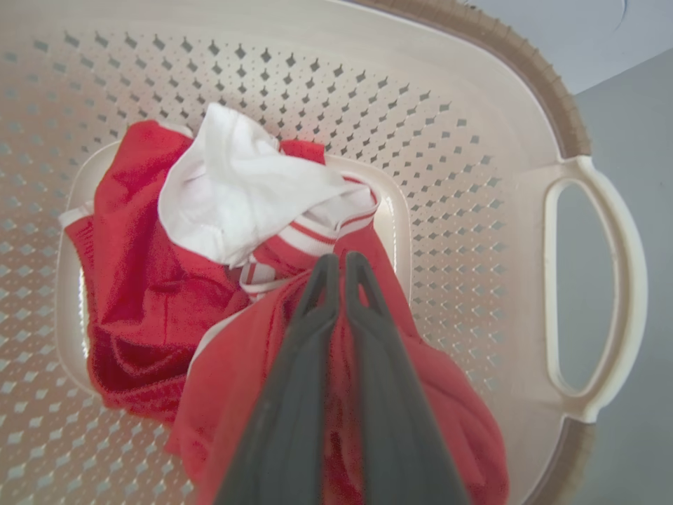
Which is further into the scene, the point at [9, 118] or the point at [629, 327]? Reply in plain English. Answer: The point at [9, 118] lies farther out.
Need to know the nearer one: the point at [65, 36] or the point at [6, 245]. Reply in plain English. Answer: The point at [65, 36] is closer.
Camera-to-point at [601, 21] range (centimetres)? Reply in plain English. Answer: That's 20 cm.
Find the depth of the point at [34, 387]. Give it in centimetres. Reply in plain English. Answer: Looks like 20 cm.
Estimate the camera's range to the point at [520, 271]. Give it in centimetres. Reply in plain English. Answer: The point at [520, 271] sits about 19 cm away.
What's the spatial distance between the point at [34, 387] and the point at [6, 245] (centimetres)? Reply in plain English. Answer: About 8 cm apart.
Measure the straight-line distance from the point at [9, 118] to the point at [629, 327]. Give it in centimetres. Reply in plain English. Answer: 30 cm or so.
